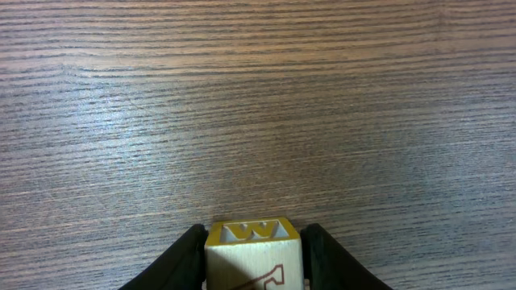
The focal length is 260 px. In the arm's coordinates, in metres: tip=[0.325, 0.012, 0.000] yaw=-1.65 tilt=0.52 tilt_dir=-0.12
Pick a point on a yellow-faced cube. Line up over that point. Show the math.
Yellow-faced cube: at (253, 246)
Spot straight below the gripper: (255, 238)
Offset right in the picture ≈ -0.001 m
Offset up in the picture ≈ 0.002 m
Picture right, in the arm's axes = (cos(yaw), sin(yaw)) = (cos(-1.65), sin(-1.65)) = (-0.079, -0.997)
Picture up, in the arm's axes = (-sin(yaw), cos(yaw)) = (0.997, -0.079)
Move = offset right * picture right + offset up * picture up = -0.001 * (-0.079, -0.997) + 0.002 * (0.997, -0.079) = (0.002, 0.001) m
Goal = tip + move = (0.325, 0.012) + (0.002, 0.001) = (0.327, 0.013) m
Length of the move = sqrt(0.002^2 + 0.001^2) = 0.002 m
Lined up already (within 0.02 m)? 0.002 < 0.02, so yes
